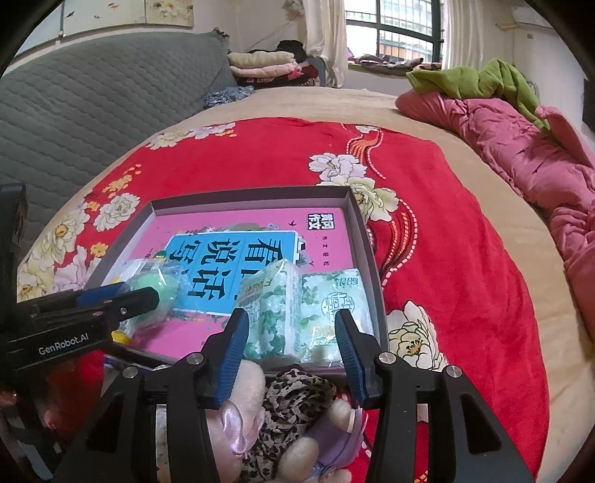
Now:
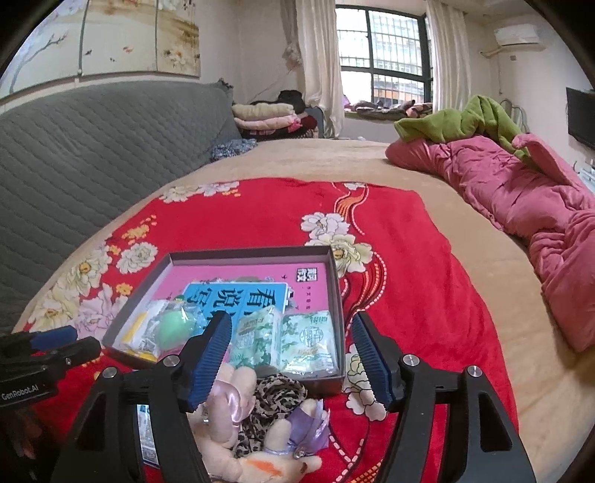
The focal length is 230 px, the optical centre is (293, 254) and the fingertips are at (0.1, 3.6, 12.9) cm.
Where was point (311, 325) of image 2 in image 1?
[337, 290]
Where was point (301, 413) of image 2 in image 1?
[328, 424]
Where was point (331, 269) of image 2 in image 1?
[353, 216]
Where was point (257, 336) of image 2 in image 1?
[263, 308]
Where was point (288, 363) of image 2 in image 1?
[307, 348]
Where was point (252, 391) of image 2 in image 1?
[260, 402]
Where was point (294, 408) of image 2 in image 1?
[318, 416]
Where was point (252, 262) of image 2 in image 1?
[251, 206]
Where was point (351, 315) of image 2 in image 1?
[383, 276]
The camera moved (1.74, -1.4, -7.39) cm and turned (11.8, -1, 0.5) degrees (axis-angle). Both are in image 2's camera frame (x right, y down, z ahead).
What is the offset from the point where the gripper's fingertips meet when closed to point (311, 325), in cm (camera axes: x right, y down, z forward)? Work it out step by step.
Same point in image 1: (337, 290)
Lens distortion: small
Without the rotation = (337, 290) rotated by (-11.8, 1, -0.5) degrees = (344, 341)
Shift in x = 344 − 311 = 33 px
Pixels from centre = 344 − 293 = 51 px
Depth = (focal length × move right − pixels from centre × move ahead) ÷ shift = (230 × 1.74 − 51 × (-7.39)) ÷ 33 = (400.2 − (-376.89)) ÷ 33 = 777.09 ÷ 33 = 23.5 cm
Right of the camera ≈ 1.9 cm
Down from the camera ≈ 7.5 cm
Offset = (right, down, depth) − fingertips = (1.9, 7.5, 23.5) − (0.1, 3.6, 12.9) = (1.8, 3.9, 10.6) cm
Between the fingers? no
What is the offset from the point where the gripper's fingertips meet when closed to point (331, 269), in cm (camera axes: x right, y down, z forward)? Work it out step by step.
Same point in image 1: (353, 216)
Lens distortion: small
Without the rotation = (353, 216) rotated by (-11.8, 1, -0.5) degrees = (356, 263)
Shift in x = 356 − 331 = 25 px
Pixels from centre = 356 − 293 = 63 px
Depth = (focal length × move right − pixels from centre × move ahead) ÷ shift = (230 × 1.74 − 63 × (-7.39)) ÷ 25 = (400.2 − (-465.57)) ÷ 25 = 865.77 ÷ 25 = 34.6 cm
Right of the camera = (x − centre x) × depth ÷ focal length = (331 − 293) × 34.6 ÷ 230 = 5.7 cm
Down from the camera = (y − centre y) × depth ÷ focal length = (269 − 254) × 34.6 ÷ 230 = 2.3 cm
Offset = (right, down, depth) − fingertips = (5.7, 2.3, 34.6) − (0.1, 3.6, 12.9) = (5.6, -1.3, 21.7) cm
Between the fingers? no
